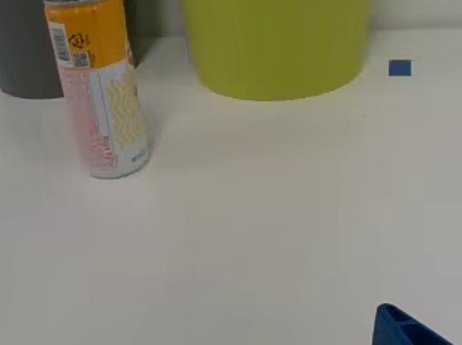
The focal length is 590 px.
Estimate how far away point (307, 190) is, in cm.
38.7
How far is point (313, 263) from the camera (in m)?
0.325
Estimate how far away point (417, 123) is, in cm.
44.3
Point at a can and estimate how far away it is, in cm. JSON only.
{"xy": [103, 78], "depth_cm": 39.2}
